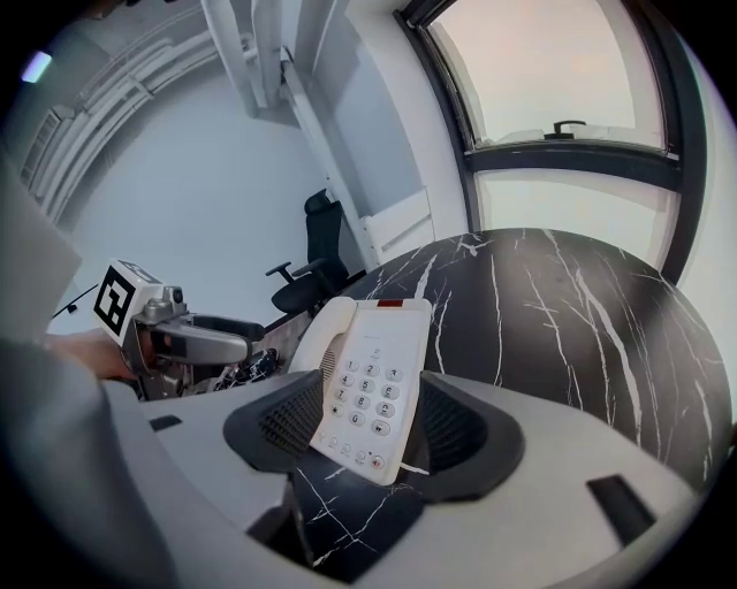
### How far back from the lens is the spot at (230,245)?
Depth: 135.6 cm.

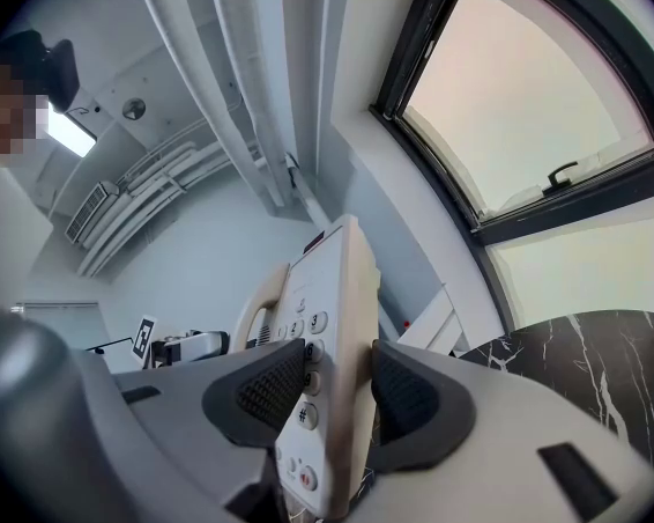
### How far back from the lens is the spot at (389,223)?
Depth: 85.9 cm.

